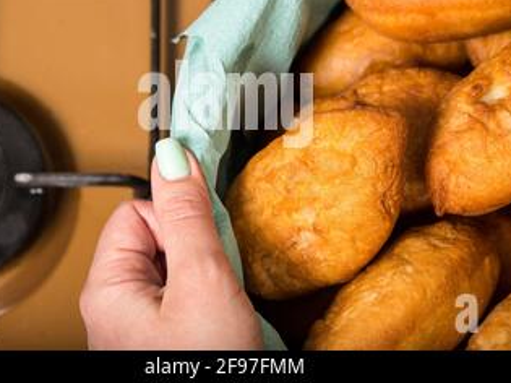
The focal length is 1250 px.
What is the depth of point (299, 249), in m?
0.618
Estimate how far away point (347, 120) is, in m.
0.615
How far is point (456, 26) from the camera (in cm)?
64.6
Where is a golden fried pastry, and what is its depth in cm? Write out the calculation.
Position in the image: (412, 292)
Edge pixels: (312, 349), (492, 245)
Size in pixels = √((492 - 312)² + (349 - 245)²) = 208 px
Real size ≈ 10.0 cm
Distance = focal length · real size / size in pixels = 1250 · 10.0 / 208 = 60.1 cm
